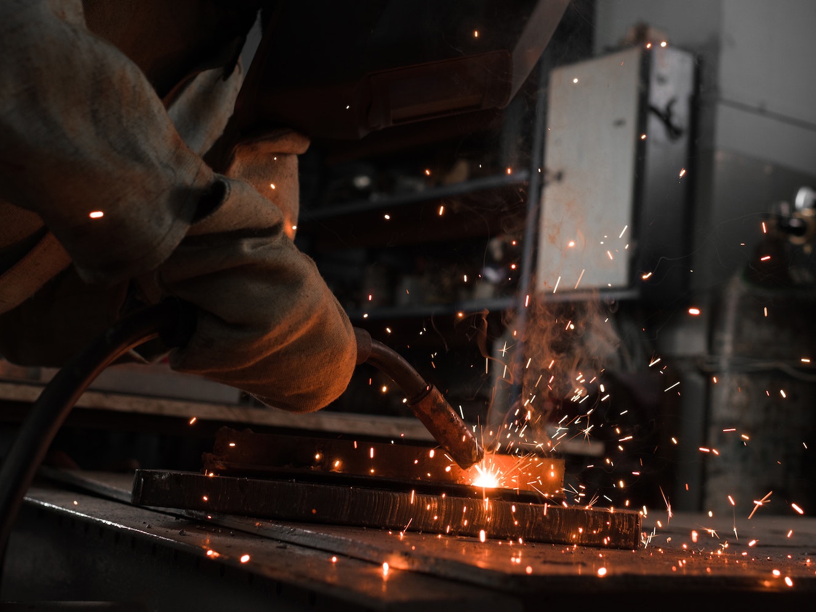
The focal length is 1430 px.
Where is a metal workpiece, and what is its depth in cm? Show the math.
Pixel: (387, 510)
Endpoints: (135, 488), (639, 532)
Size in pixels = √((639 − 135)² + (532 − 488)²) = 506 px
Actual size ≈ 43.4 cm
Distance = focal length × actual size ÷ size in pixels = 1430 × 43.4 ÷ 506 = 122.7 cm
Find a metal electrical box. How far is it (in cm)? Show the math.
Pixel: (616, 175)
Endpoints: (604, 291), (631, 49)
Size in pixels = √((631 − 604)² + (291 − 49)²) = 244 px
Actual size ≈ 50.6 cm
Distance = focal length × actual size ÷ size in pixels = 1430 × 50.6 ÷ 244 = 296.5 cm
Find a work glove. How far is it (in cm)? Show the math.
Pixel: (258, 288)
Endpoints: (239, 144), (281, 406)
Size in pixels = √((281 − 239)² + (406 − 144)²) = 265 px
Actual size ≈ 22.1 cm
Distance = focal length × actual size ÷ size in pixels = 1430 × 22.1 ÷ 265 = 119.3 cm
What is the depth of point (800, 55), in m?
3.235
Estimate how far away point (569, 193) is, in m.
3.036
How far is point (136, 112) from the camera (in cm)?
110.7
